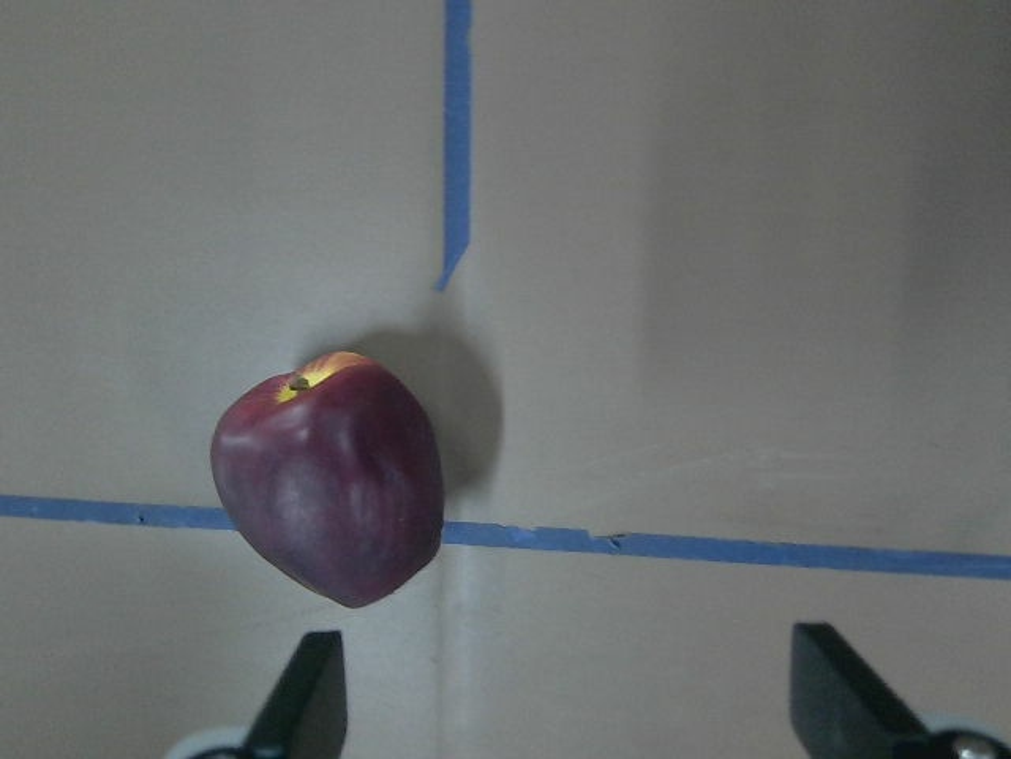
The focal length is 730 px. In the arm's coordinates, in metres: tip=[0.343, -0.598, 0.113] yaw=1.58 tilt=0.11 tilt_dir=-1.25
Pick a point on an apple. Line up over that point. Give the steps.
Apple: pixel (324, 457)
Going straight down, the gripper lands at: (574, 481)
Gap right in the image: about -0.075 m
Gap up in the image: about 0.026 m
Image right, in the arm's axes = (cos(yaw), sin(yaw)) = (cos(1.58), sin(1.58)) = (-0.009, 1.000)
Image up, in the arm's axes = (-sin(yaw), cos(yaw)) = (-1.000, -0.009)
Move = gap right * image right + gap up * image up = -0.075 * (-0.009, 1.000) + 0.026 * (-1.000, -0.009) = (-0.025, -0.075) m
Goal = tip + move = (0.343, -0.598) + (-0.025, -0.075) = (0.318, -0.673) m
Length of the move = sqrt((-0.025)^2 + (-0.075)^2) = 0.079 m
Lined up before moving (within 0.02 m)? 0.079 >= 0.02, so no
